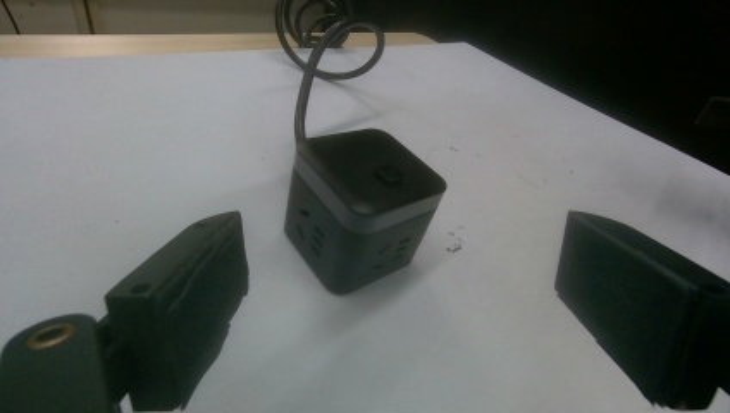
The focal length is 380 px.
1. How far from the camera would you say pixel x=457, y=93 is?
17.5 in
2. Distance from pixel x=188, y=277 to pixel x=126, y=61?
13.1 in
3. Say which is nearer to the lens: pixel x=553, y=95 or the cube.
The cube
